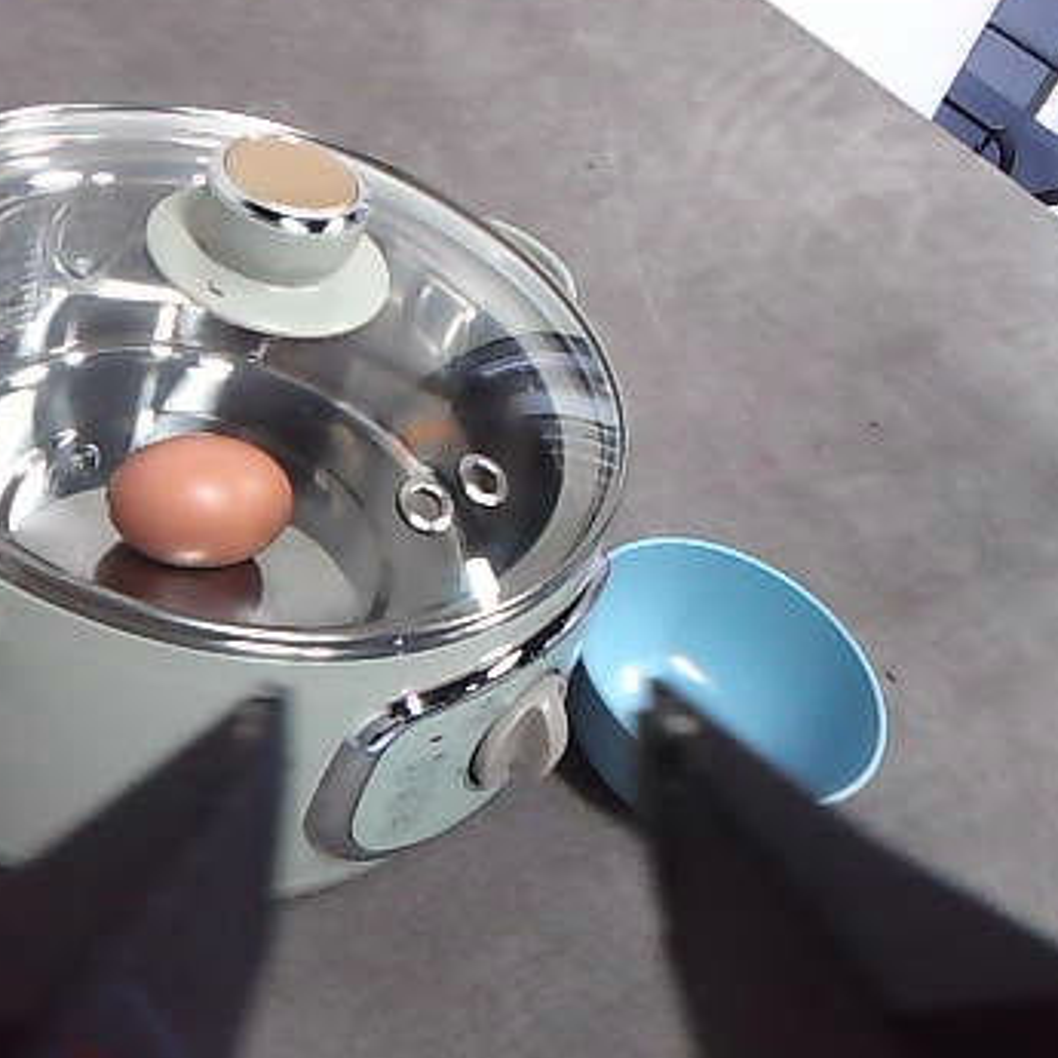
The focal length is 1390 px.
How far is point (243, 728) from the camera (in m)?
0.12
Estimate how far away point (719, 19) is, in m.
1.09
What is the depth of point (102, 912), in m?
0.09
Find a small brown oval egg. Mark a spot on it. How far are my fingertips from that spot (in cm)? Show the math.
Where the fingertips would meet: at (463, 727), depth: about 13.3 cm
Small brown oval egg: at (200, 495), depth: about 45.9 cm
Ahead = object depth - fingertip depth = 45.9 - 13.3 = 32.6 cm
Right of the fingertips: about -8.7 cm
Down from the fingertips: about -1.1 cm
Distance = sqrt(ahead^2 + right^2 + down^2) = sqrt(32.6^2 + (-8.7)^2 + (-1.1)^2) = 33.8 cm
